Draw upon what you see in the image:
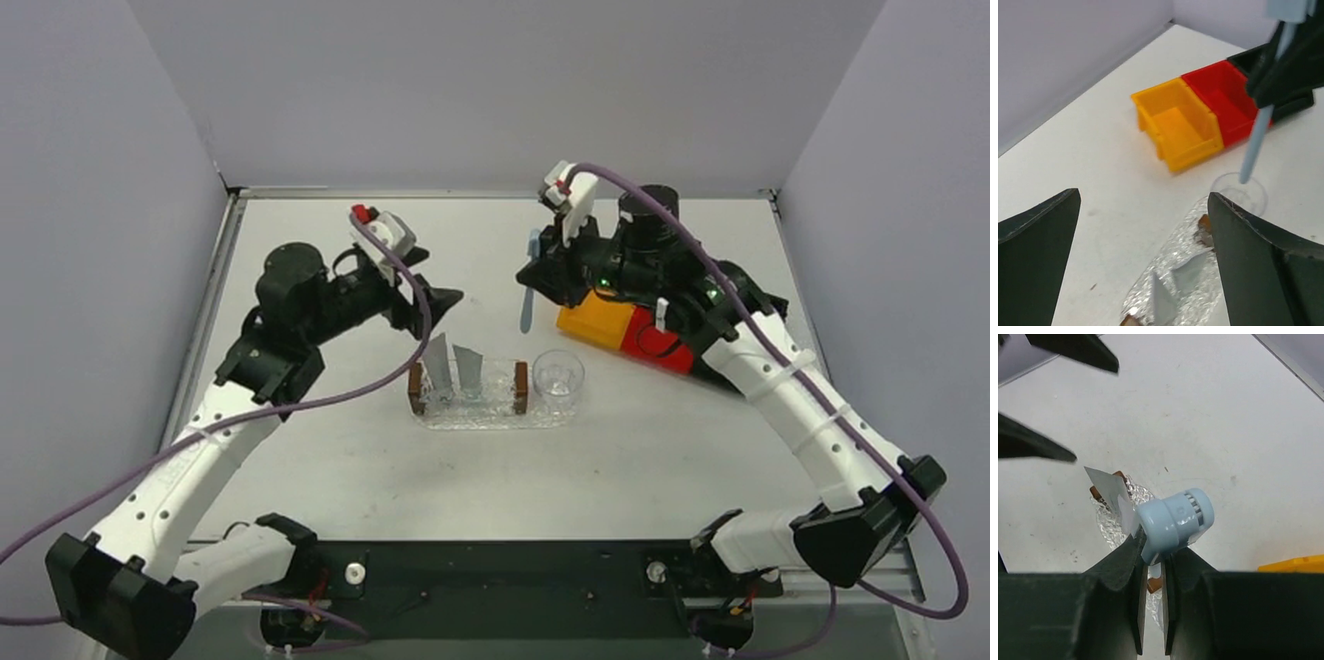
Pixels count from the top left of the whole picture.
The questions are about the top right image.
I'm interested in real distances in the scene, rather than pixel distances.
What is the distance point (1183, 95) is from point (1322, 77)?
0.427 meters

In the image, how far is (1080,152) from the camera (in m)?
0.568

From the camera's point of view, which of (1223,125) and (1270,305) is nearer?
(1270,305)

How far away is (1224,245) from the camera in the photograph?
0.114 metres

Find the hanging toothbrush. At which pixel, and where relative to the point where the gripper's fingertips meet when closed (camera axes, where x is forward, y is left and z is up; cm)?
(1253, 146), offset (7.2, -8.6, 3.2)

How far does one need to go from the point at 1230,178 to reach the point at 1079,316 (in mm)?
352

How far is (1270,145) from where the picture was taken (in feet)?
1.870

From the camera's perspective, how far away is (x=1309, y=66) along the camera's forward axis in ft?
0.520

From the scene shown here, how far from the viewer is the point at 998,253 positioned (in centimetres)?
7.2

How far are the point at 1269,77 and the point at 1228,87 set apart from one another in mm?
490

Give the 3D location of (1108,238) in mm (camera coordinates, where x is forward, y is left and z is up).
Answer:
(461, 92, -132)

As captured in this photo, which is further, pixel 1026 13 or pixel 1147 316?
pixel 1026 13

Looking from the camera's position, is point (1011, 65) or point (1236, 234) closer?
point (1236, 234)

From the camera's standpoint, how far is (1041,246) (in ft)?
0.324

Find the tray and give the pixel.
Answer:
[1179, 245]

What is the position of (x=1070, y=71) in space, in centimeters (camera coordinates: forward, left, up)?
(66.6, 22.7, 23.0)

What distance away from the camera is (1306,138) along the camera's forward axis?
1.898 ft

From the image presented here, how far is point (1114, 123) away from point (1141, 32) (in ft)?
1.169

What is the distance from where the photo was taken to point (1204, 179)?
52.6 cm

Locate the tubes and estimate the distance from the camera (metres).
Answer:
(1192, 275), 0.424 metres
